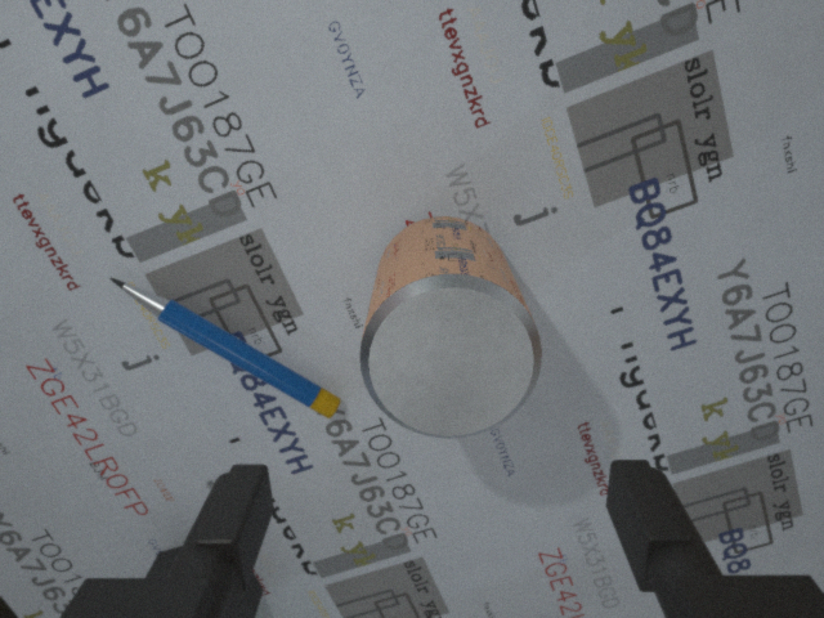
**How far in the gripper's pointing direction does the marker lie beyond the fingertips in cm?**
roughly 18.9cm

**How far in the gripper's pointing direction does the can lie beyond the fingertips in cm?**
roughly 9.5cm

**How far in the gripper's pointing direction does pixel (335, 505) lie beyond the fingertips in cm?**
roughly 20.1cm

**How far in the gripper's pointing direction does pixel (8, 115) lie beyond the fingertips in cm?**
roughly 20.4cm

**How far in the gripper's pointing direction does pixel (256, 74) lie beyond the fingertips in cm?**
roughly 20.6cm

